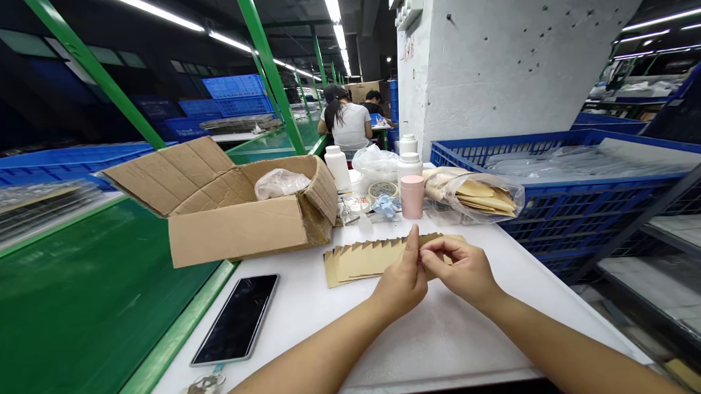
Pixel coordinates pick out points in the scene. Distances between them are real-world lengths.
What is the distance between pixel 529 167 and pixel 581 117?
1.177 metres

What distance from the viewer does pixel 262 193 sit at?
24.18 inches

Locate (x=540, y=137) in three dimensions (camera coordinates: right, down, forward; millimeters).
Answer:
(952, -395, 1014)

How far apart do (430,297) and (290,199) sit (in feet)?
1.025

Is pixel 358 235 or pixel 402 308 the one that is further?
pixel 358 235

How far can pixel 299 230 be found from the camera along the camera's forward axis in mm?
355

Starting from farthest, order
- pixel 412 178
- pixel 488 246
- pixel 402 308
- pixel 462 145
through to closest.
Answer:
pixel 462 145, pixel 412 178, pixel 488 246, pixel 402 308

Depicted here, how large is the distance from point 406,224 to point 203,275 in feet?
1.528

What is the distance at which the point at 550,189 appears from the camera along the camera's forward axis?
19.60 inches

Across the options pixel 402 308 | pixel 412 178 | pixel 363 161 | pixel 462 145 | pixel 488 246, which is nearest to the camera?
pixel 402 308

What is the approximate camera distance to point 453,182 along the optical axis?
45.8cm

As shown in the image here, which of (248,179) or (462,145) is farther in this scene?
(462,145)

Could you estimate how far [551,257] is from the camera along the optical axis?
729 millimetres

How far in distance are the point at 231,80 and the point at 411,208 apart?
300.0cm

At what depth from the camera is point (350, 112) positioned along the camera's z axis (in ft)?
5.622

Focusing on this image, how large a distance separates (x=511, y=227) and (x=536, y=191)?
17.2cm

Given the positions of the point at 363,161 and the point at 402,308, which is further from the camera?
the point at 363,161

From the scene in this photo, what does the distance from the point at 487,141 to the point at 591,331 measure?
1052mm

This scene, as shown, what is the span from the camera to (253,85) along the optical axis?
257.9 cm

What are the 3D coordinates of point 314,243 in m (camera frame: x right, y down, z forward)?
(-0.073, 0.128, 0.449)

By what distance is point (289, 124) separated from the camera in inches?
42.77

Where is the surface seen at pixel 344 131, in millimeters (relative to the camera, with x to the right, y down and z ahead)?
(-31, -659, 1755)

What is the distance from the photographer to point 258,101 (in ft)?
8.842
